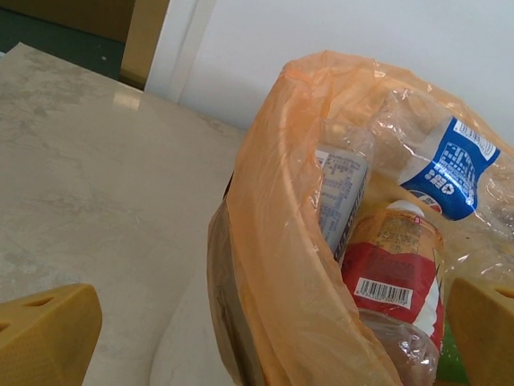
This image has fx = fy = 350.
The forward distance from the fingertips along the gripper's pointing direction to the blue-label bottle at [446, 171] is 129 mm.
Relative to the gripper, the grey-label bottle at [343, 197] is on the right.
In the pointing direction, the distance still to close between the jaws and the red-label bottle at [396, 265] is 69 mm.
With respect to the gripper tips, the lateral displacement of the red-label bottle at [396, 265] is 65 mm to the right.
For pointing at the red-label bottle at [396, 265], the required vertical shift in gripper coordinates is down.
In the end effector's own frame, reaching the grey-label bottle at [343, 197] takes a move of 42 mm to the right, 31 mm down and 103 mm forward.
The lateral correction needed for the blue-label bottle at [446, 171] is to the right.
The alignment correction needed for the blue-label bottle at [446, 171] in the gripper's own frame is 112 mm to the right and 26 mm down.
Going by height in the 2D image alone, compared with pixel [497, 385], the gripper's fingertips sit higher.
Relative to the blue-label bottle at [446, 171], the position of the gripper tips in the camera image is lower.
